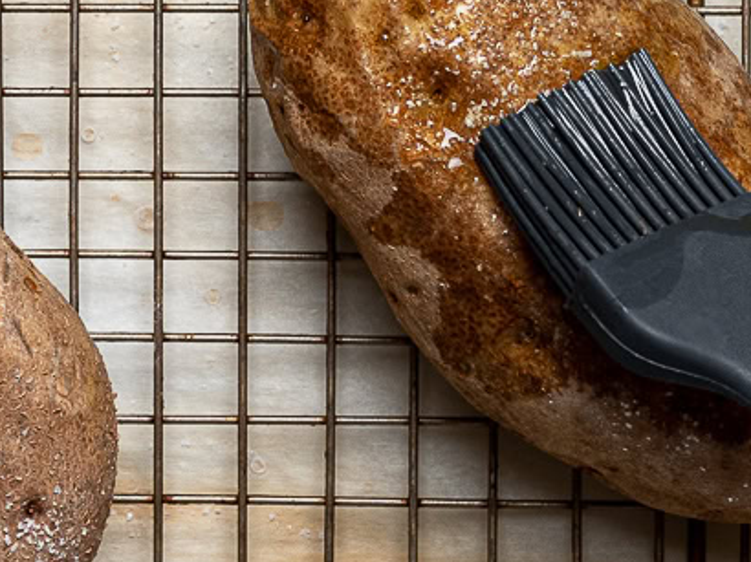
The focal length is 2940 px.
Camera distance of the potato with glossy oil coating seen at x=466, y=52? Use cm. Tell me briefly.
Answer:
It's roughly 45.3 centimetres from the lens.
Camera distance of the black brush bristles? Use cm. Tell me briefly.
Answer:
It's roughly 44.7 centimetres from the lens.
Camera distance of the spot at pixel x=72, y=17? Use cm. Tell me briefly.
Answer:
It's roughly 49.5 centimetres from the lens.
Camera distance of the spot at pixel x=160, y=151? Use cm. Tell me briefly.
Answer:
It's roughly 49.6 centimetres from the lens.
